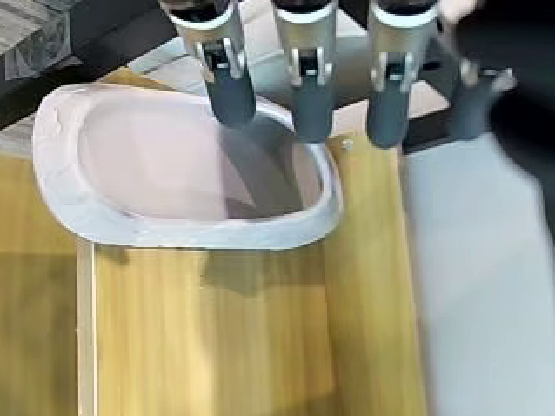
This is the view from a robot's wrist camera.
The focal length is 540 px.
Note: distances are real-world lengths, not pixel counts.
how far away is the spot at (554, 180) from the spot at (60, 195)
9.8 in.
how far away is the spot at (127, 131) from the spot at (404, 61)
7.3 in.
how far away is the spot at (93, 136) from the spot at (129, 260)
2.7 in.
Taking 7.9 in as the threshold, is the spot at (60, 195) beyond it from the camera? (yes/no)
Yes.
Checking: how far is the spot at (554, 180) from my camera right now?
2.5 in.
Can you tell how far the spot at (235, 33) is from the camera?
5.6 in.
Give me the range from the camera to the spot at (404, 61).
5.6 in.
